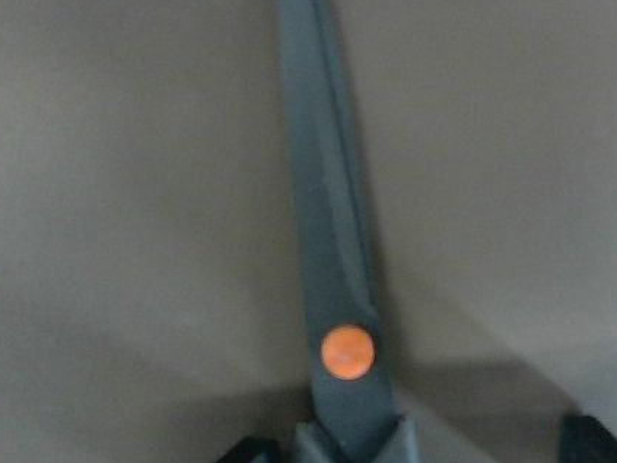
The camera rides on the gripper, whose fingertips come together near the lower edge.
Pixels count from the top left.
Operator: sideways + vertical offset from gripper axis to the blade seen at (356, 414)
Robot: 0.01 m to the left and 0.02 m up
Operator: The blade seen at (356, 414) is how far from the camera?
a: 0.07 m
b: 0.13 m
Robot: b
